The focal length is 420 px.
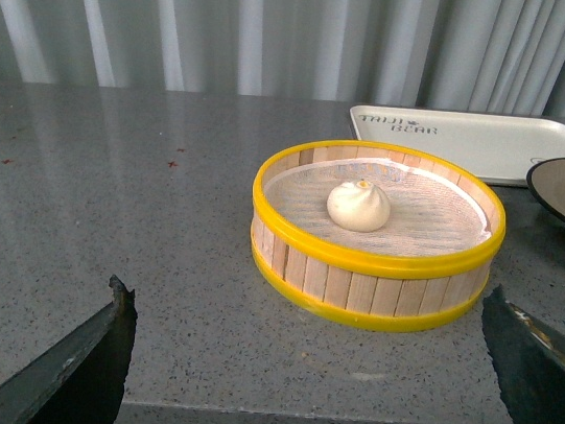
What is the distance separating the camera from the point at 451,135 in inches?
27.88

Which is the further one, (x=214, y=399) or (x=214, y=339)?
(x=214, y=339)

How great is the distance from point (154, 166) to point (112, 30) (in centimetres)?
40.4

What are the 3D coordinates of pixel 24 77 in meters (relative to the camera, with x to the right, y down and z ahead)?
(-0.515, -0.268, 0.813)

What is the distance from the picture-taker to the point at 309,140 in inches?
25.45

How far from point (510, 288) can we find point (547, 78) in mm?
585

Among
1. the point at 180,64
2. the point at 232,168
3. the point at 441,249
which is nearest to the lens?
the point at 441,249

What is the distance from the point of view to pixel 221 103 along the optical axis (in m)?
0.781

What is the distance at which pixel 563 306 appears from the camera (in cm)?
35.7

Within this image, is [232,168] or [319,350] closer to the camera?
[319,350]

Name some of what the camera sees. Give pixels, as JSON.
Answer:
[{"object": "tray", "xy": [498, 146]}]

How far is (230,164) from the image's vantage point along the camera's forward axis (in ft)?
1.804

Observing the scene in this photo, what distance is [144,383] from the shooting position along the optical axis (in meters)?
0.262

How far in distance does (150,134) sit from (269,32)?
0.310 meters

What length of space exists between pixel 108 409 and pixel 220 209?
370 millimetres

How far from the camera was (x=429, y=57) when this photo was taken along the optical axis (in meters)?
0.794

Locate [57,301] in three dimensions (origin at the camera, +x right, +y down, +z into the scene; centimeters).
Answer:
(-17.6, 7.0, 31.7)

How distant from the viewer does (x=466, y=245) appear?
1.173 feet
